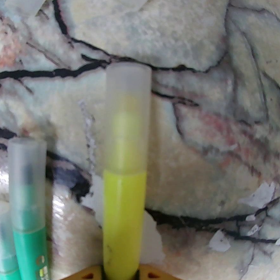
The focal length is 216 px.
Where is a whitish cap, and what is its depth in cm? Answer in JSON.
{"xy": [128, 114], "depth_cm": 6.9}
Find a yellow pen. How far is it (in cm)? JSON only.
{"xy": [124, 210], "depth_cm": 7.3}
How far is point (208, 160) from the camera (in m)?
0.08
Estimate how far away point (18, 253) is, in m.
0.08
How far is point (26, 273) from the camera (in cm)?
7.9
